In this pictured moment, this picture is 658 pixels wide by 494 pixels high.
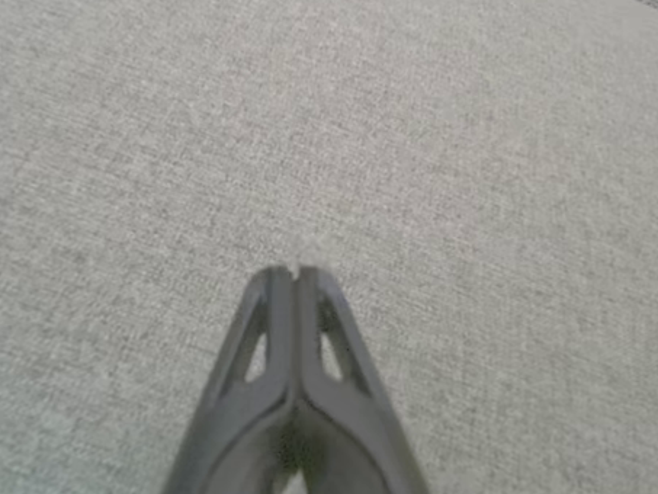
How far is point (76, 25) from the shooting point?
0.648 feet

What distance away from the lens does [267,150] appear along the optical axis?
18.8 cm

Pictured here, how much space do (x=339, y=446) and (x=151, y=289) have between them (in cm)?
8.6

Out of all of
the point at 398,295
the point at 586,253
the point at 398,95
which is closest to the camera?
the point at 398,295

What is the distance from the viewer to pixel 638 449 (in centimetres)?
16.4

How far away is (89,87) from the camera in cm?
18.2

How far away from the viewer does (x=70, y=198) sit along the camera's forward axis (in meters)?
0.16

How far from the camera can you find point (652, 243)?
0.697 feet

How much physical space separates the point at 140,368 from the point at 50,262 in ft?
0.10

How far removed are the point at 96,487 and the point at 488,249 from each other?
113 millimetres

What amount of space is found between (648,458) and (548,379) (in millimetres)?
27

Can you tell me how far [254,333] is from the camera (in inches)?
3.57

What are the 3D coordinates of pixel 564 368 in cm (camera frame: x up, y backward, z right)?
(-2.9, -17.1, 5.5)

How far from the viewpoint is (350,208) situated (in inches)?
7.22

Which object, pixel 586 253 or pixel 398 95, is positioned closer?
pixel 586 253

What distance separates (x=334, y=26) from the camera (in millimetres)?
241

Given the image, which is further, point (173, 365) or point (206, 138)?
point (206, 138)

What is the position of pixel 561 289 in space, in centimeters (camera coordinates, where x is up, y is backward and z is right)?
(-1.1, -18.8, 6.0)

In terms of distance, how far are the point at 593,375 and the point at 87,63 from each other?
0.15 metres

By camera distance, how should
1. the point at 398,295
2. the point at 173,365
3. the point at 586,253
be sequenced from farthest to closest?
the point at 586,253 > the point at 398,295 > the point at 173,365

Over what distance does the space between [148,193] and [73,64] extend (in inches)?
1.94

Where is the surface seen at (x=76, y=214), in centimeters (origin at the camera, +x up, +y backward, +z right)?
(0.7, -15.6, -5.6)

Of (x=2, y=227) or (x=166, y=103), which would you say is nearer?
(x=2, y=227)
